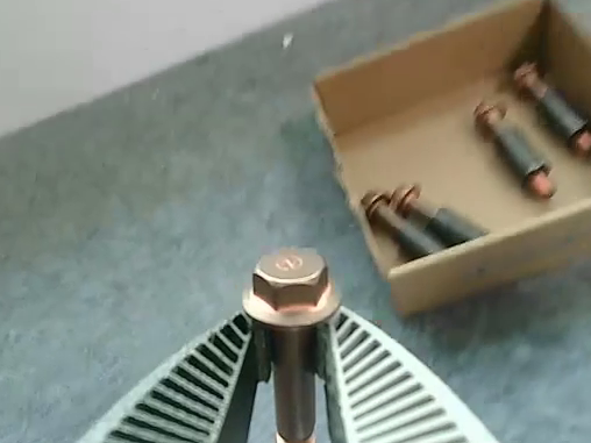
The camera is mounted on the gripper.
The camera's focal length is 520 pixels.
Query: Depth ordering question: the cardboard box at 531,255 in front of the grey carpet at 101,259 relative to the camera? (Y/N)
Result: Y
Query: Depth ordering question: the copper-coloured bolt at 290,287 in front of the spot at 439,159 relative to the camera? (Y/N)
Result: Y
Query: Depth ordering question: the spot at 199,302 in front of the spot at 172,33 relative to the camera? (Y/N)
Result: Y
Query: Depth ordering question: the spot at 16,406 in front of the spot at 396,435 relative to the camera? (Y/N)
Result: N
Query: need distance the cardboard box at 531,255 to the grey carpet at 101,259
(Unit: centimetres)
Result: 27.6 centimeters or so.
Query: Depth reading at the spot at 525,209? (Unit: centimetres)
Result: Depth: 30.5 centimeters.
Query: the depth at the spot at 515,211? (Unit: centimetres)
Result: I'd estimate 30.6 centimeters.
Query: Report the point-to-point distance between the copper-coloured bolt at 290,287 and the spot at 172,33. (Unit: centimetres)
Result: Around 39.3 centimeters, point to point.
